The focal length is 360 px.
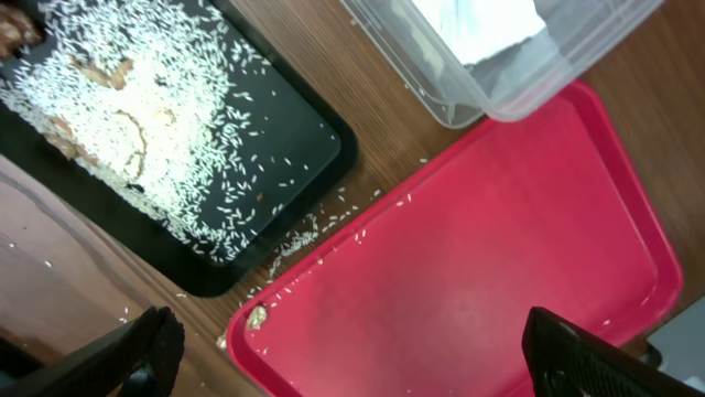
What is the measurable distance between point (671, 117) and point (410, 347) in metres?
0.342

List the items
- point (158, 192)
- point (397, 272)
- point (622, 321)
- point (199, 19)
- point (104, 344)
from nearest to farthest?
1. point (104, 344)
2. point (199, 19)
3. point (158, 192)
4. point (397, 272)
5. point (622, 321)

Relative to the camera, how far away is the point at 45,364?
33.8 centimetres

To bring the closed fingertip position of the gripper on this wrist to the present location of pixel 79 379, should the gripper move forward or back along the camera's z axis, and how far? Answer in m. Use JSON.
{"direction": "back", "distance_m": 0.033}

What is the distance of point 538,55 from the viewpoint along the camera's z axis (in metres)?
0.298

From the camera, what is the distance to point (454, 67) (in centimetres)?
20.4

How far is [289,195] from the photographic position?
0.317 meters

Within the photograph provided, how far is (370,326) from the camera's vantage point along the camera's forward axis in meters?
0.364

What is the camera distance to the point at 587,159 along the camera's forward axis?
13.41 inches

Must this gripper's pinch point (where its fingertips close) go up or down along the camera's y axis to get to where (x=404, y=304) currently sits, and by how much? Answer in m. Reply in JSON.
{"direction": "down", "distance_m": 0.073}

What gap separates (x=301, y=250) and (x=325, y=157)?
91 mm

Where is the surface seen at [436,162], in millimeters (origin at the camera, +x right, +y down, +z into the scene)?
(75, -33, 321)

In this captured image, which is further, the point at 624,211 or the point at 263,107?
the point at 624,211

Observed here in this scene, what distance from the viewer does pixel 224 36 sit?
0.910 feet

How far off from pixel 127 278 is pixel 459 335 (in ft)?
1.094

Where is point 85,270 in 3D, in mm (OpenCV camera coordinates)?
(-241, 64, 319)

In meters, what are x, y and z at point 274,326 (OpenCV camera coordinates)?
(-0.077, 0.126, 0.352)

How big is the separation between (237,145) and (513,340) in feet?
1.149

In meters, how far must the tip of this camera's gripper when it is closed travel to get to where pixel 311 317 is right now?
0.274

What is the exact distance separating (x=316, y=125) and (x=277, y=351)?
22.8 cm

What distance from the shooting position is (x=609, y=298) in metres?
0.388

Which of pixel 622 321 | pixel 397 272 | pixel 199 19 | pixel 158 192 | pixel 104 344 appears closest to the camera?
pixel 104 344

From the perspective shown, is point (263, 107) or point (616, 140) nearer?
point (263, 107)

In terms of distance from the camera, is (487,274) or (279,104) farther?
(487,274)

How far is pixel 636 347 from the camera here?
0.412 m

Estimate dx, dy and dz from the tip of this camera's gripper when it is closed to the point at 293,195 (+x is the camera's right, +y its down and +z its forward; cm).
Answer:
(-5.2, -3.7, 22.2)

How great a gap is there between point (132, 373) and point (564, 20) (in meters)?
0.365
